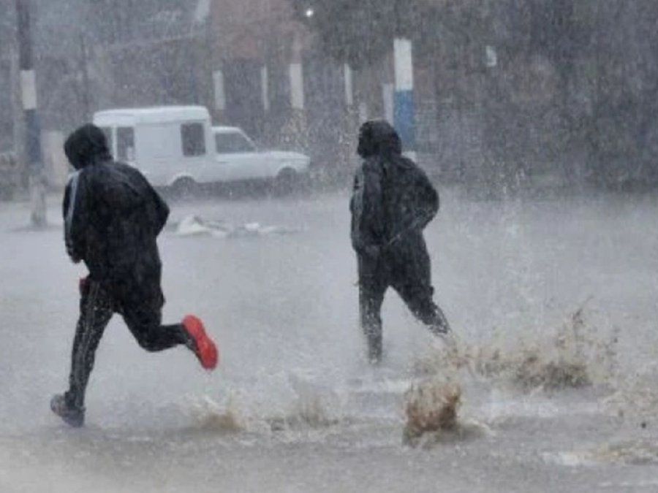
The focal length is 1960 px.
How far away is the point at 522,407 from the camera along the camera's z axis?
9.75 meters

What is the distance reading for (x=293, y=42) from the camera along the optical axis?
52487 mm

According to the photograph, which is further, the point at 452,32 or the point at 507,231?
the point at 452,32

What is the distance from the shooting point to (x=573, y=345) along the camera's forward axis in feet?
35.0

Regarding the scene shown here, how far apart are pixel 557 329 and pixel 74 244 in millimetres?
2833

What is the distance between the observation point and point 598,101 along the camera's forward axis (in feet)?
119

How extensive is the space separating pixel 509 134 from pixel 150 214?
30567 millimetres

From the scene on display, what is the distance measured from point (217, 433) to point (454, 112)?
32.7m

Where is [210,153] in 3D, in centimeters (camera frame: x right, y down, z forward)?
(-251, -197, 4160)

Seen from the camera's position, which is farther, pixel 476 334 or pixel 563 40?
pixel 563 40

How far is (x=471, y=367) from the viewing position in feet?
35.5

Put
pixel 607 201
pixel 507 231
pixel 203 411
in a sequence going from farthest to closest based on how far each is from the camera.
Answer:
pixel 607 201
pixel 507 231
pixel 203 411

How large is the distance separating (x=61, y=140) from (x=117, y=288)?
40.0 meters

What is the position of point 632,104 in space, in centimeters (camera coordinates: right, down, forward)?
(556, -260, 3596)

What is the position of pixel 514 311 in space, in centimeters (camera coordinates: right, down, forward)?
(141, 49, 1487)

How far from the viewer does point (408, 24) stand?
1520 inches

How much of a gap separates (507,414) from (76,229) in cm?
230

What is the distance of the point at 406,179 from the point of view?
452 inches

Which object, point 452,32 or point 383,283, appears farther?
point 452,32

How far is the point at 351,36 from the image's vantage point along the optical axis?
133ft

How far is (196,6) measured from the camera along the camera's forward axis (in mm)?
65757

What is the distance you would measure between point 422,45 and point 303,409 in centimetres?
3049

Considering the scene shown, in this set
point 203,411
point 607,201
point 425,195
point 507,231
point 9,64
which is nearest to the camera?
point 203,411
